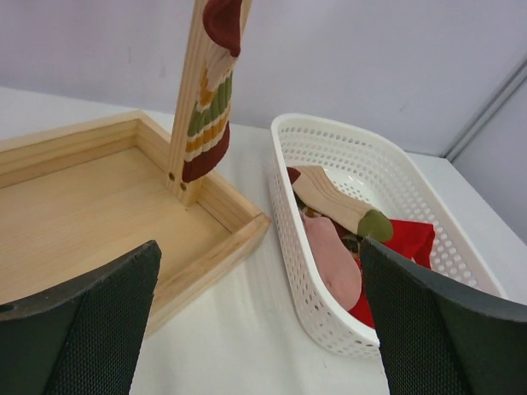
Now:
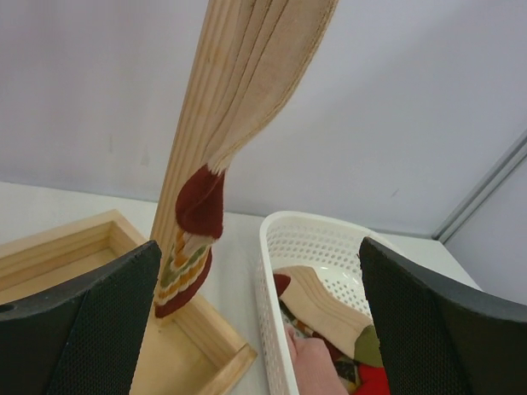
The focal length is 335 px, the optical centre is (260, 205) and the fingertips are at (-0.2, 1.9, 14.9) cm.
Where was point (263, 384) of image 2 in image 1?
[276, 251]
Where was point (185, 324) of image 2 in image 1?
[207, 203]
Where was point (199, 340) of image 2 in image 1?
[220, 215]
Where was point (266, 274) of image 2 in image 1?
[279, 163]
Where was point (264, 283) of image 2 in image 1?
[277, 171]
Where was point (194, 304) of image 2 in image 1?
[213, 181]
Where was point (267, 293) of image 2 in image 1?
[280, 178]
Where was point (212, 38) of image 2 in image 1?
out of view
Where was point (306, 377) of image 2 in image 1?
[315, 243]
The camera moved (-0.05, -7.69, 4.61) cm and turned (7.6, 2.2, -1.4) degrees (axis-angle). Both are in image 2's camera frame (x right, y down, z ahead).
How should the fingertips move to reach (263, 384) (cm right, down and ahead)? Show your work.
Same point in image 1: (276, 251)
Lens distortion: small
Without the rotation = (276, 251) rotated by (-7.6, -2.2, 1.4) degrees = (262, 298)
Parallax in y = 298 − 384 = -86 px
Pixels from centre = 298 − 205 = 93 px
Depth = (focal length × move down − pixels from centre × move ahead) / parallax = (335 × (-7.69) − 93 × 4.61) / (-86) = (-2576.15 − 428.73) / (-86) = -3004.88 / (-86) = 34.9 cm
Right of the camera ≈ 0.3 cm
Down from the camera ≈ 18.8 cm
From the fingertips = (right, down, depth) − fingertips = (0.3, 18.8, 34.9) − (-0.2, 1.9, 14.9) = (0.5, 16.9, 20.0) cm
Is that point where the fingertips would close? no
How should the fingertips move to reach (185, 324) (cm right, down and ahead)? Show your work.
Same point in image 1: (207, 203)
Lens distortion: small
Without the rotation = (207, 203) rotated by (-7.6, -2.2, 1.4) degrees = (193, 246)
Parallax in y = 246 − 324 = -78 px
Pixels from centre = 246 − 205 = 41 px
Depth = (focal length × move down − pixels from centre × move ahead) / parallax = (335 × (-7.69) − 41 × 4.61) / (-78) = (-2576.15 − 189.01) / (-78) = -2765.16 / (-78) = 35.5 cm
Right of the camera = (x − centre x) × depth / focal length = (185 − 260) × 35.5 / 335 = -7.9 cm
Down from the camera = (y − centre y) × depth / focal length = (324 − 205) × 35.5 / 335 = 12.6 cm
From the fingertips = (right, down, depth) − fingertips = (-7.9, 12.6, 35.5) − (-0.2, 1.9, 14.9) = (-7.7, 10.7, 20.6) cm
Is that point where the fingertips would close? no
